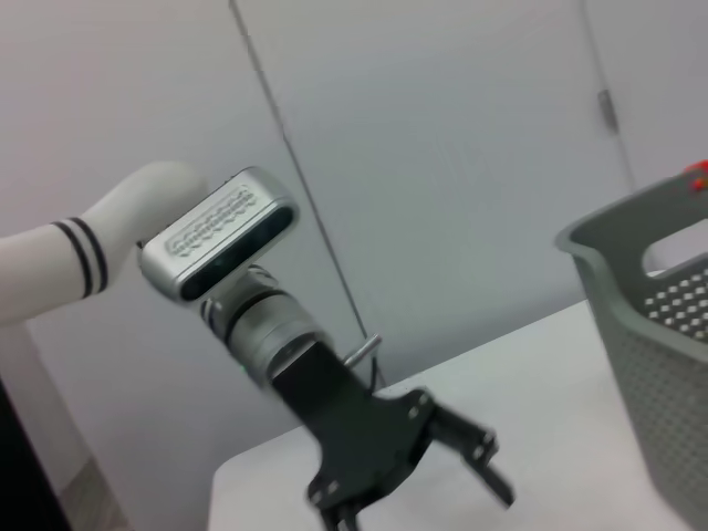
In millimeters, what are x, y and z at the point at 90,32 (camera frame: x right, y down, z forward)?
(-290, -254, 727)

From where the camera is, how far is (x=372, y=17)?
2.440ft

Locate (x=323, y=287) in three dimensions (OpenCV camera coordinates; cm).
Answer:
(-4.5, 2.2, 81.6)

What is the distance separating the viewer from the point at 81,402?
2.743ft

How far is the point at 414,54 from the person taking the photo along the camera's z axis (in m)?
0.76

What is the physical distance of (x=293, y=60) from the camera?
2.453 ft

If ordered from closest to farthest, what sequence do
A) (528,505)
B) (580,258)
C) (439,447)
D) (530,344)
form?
(580,258)
(528,505)
(439,447)
(530,344)

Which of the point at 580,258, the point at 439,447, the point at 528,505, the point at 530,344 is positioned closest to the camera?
the point at 580,258

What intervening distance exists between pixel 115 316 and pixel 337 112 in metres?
0.36

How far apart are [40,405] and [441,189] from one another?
2326 millimetres

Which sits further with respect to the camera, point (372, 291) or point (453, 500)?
point (372, 291)

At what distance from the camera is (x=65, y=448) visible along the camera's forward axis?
8.792 ft

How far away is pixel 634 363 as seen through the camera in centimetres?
40.2

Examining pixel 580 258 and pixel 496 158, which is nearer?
pixel 580 258

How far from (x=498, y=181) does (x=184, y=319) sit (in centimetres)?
41.4

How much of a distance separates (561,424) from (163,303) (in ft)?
1.56

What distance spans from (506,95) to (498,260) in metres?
0.20

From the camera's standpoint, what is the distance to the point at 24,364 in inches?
100.20

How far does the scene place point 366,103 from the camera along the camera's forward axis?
2.517ft

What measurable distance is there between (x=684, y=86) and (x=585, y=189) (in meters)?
0.15

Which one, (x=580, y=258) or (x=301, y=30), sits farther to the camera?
(x=301, y=30)

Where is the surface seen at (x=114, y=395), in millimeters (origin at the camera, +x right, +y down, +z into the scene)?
(-304, 157, 836)

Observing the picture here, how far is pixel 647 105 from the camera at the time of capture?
76.1 cm
